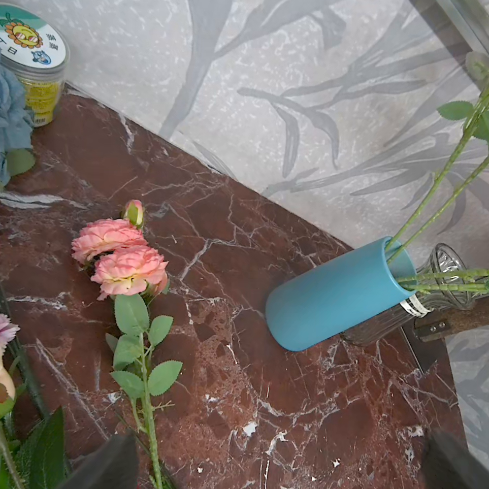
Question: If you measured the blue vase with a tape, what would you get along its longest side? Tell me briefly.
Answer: Maybe 21.7 centimetres.

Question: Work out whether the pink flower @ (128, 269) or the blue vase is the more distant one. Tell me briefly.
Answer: It would be the blue vase.

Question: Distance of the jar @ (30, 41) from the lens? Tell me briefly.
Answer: It's 36.2 centimetres away.

